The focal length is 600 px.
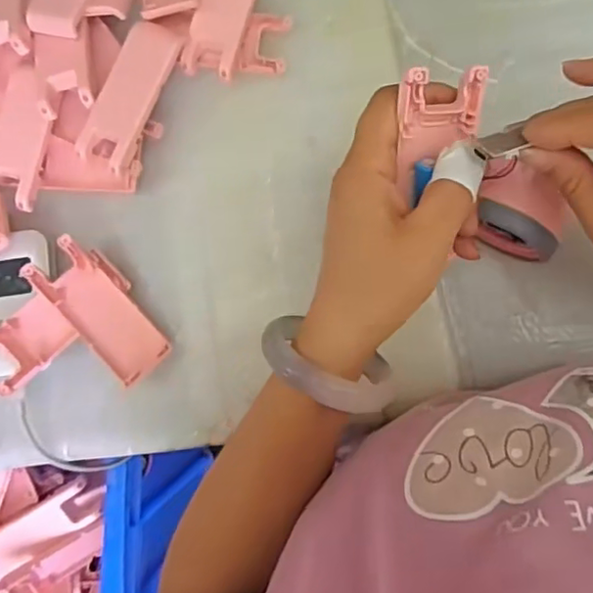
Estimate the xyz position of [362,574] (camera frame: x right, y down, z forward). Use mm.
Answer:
(28, 109, 255)

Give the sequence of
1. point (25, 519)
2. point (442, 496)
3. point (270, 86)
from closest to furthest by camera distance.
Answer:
point (442, 496) → point (270, 86) → point (25, 519)

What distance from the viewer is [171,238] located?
16.49 inches

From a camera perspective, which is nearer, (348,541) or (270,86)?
(348,541)

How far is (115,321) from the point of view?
41.7cm

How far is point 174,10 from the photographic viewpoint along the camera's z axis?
0.383 metres

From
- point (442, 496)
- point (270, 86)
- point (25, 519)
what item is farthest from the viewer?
point (25, 519)

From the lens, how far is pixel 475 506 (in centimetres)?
25.9

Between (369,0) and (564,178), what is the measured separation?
212 mm

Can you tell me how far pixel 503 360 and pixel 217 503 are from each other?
0.190 m

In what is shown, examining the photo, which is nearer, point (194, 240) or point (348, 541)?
point (348, 541)

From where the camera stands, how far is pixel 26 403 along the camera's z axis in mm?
437

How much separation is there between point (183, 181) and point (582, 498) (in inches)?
11.96

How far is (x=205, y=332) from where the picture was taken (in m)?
0.415

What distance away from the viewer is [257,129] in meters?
0.400

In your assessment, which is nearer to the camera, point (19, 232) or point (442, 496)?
point (442, 496)

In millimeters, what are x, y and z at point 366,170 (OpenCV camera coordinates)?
(32, -57, 260)

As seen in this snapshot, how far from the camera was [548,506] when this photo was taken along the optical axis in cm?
23.7

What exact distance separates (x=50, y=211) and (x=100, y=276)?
62mm

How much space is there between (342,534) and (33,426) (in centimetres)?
25.5

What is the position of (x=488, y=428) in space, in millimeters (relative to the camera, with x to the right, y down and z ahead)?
(93, 61, 290)

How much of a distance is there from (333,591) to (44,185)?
0.325 meters

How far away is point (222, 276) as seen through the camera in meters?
0.412
